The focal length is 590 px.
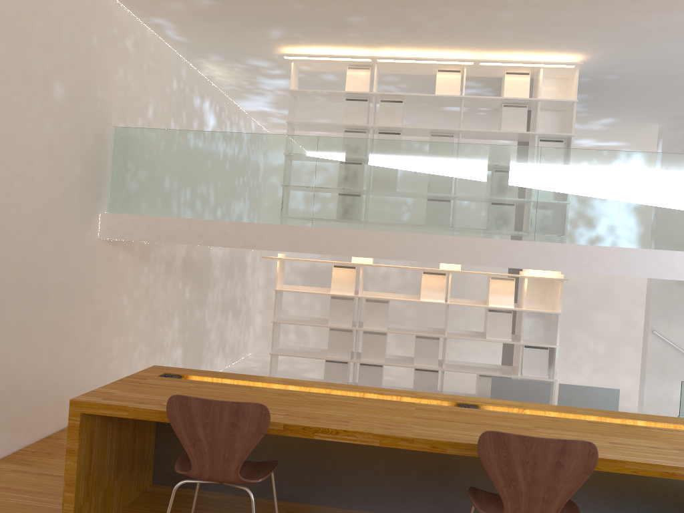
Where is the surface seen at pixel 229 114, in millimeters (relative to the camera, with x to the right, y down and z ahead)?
(-1570, -1980, 8263)

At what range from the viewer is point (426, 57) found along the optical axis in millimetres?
5984

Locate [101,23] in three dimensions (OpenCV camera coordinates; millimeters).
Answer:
(-1991, -1930, 4912)

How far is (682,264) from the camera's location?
4.51 meters

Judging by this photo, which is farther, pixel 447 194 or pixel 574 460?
pixel 447 194

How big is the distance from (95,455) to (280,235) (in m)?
2.69

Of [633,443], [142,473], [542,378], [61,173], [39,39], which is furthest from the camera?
[542,378]

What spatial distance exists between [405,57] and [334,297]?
8.38 ft

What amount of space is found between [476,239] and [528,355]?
181 centimetres

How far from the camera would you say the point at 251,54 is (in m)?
6.29

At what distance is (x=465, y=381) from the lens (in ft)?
30.2

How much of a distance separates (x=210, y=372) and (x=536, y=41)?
4234 millimetres

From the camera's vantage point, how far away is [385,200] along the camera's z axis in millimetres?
4906

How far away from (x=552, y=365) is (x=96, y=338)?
14.1 ft

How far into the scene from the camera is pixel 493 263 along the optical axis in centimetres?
469

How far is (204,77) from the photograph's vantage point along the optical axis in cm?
725

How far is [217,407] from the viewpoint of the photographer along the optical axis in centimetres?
213

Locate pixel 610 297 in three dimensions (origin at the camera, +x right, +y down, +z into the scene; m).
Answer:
(4.38, 0.67, 9.68)

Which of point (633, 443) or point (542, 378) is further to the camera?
point (542, 378)

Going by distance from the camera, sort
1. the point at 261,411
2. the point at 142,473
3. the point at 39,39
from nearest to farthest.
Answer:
the point at 261,411
the point at 142,473
the point at 39,39

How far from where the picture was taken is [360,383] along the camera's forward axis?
6.08 metres

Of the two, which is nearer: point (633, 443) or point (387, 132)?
point (633, 443)

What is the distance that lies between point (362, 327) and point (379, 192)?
68.2 inches
